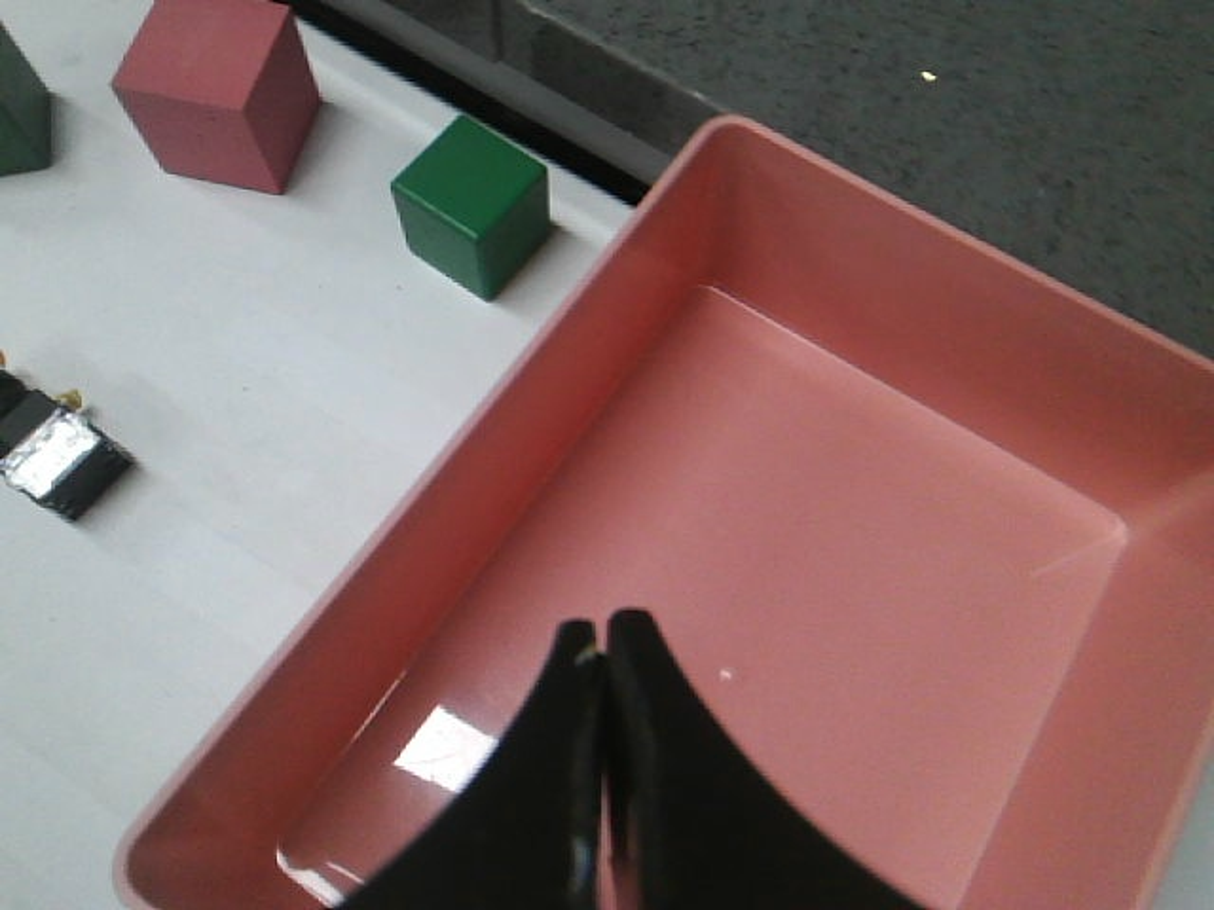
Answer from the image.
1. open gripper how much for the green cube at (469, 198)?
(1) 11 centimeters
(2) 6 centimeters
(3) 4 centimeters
2
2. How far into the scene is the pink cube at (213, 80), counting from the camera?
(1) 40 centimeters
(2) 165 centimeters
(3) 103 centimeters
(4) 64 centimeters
1
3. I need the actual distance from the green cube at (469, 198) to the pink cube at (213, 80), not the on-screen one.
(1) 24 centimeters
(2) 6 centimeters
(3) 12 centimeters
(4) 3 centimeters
3
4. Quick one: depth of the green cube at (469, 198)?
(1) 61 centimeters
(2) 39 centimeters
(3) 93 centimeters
2
